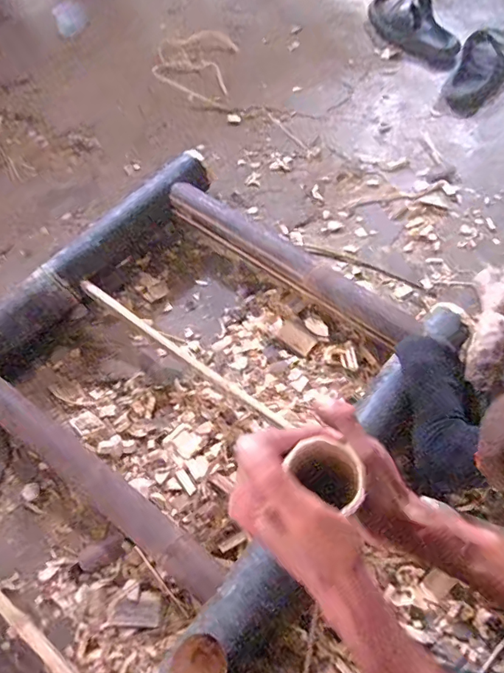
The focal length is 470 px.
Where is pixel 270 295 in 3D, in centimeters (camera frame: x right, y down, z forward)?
(3.1, -6.6, 78.6)

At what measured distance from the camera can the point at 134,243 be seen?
0.810m

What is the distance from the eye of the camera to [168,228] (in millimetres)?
829

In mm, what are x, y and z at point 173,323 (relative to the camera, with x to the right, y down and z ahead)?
(-126, -19, 773)

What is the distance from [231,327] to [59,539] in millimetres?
384

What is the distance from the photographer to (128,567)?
0.587m

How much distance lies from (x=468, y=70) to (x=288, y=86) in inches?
15.00

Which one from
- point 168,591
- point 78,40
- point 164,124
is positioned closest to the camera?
point 168,591

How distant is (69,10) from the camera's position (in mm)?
1164

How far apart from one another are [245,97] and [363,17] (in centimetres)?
38.5

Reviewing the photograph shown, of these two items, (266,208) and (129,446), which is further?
(266,208)

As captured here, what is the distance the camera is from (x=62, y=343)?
2.440 feet

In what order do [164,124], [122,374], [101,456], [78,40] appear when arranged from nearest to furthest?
[101,456] < [122,374] < [164,124] < [78,40]

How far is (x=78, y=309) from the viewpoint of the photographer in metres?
0.763

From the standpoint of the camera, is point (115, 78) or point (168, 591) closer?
point (168, 591)

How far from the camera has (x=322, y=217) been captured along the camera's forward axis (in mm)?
877

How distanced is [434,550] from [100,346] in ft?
1.913

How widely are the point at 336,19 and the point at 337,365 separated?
927 mm

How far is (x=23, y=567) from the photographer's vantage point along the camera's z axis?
0.599m

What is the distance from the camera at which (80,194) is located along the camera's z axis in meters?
0.922

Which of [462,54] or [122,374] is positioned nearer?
[122,374]

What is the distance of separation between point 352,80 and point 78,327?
0.792 m

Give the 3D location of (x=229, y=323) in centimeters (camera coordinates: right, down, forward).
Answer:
(-3.6, -1.9, 76.4)
